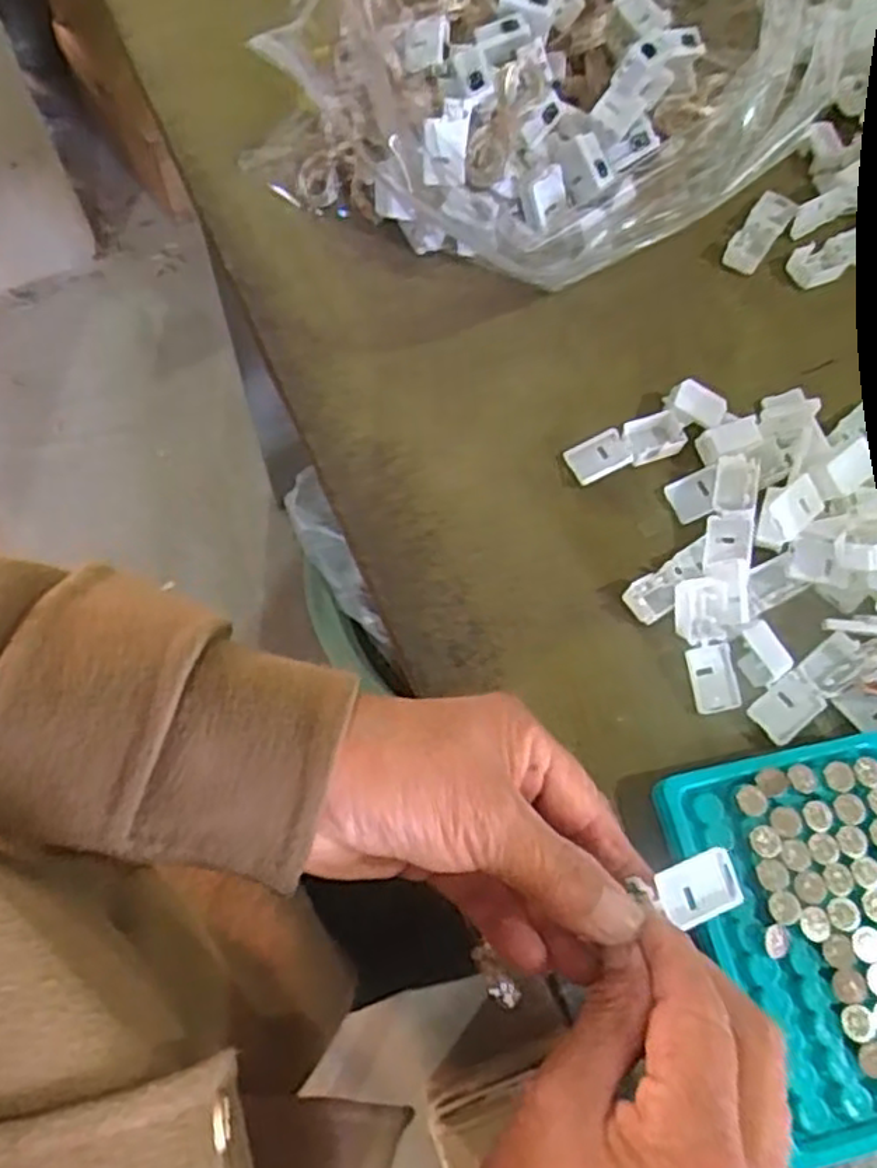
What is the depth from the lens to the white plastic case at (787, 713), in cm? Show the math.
Edge pixels: (763, 732), (814, 684)
Physical size parallel to the image plane ≈ 2.9 cm
Apparent size = √((814 - 763)² + (732 - 684)²) = 70 px
Focal length ≈ 860 px
Depth = focal length × physical size / apparent size = 860 × 2.9 / 70 = 35.6 cm
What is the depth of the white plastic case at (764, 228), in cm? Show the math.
Edge pixels: (784, 196), (731, 271)
Physical size parallel to the image plane ≈ 4.7 cm
Apparent size = √((784 - 731)² + (271 - 196)²) = 92 px
Depth = focal length × physical size / apparent size = 860 × 4.7 / 92 = 43.9 cm
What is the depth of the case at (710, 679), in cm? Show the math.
Edge pixels: (706, 645), (721, 713)
Physical size parallel to the image plane ≈ 2.8 cm
Apparent size = √((721 - 706)² + (713 - 645)²) = 70 px
Depth = focal length × physical size / apparent size = 860 × 2.8 / 70 = 34.4 cm
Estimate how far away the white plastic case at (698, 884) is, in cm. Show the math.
Edge pixels: (659, 907), (735, 869)
Physical size parallel to the image plane ≈ 2.8 cm
Apparent size = √((735 - 659)² + (907 - 869)²) = 85 px
Depth = focal length × physical size / apparent size = 860 × 2.8 / 85 = 28.3 cm
